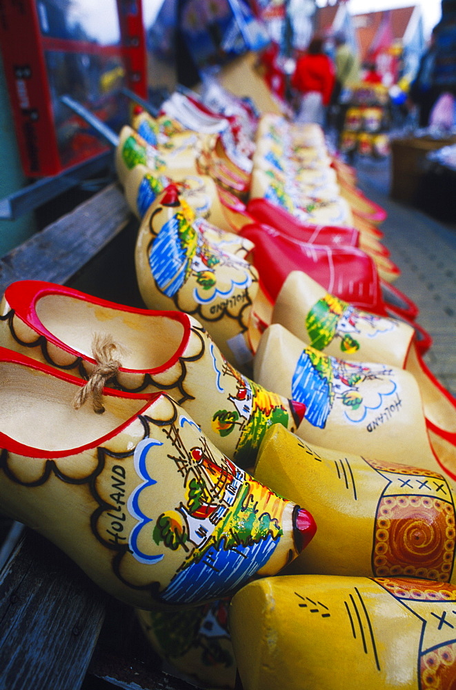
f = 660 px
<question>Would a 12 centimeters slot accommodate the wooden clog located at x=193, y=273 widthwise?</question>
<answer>yes</answer>
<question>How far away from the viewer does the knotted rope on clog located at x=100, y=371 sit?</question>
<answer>About 44.7 centimeters.</answer>
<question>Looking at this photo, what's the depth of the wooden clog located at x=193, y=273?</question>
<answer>Approximately 60.6 centimeters.</answer>
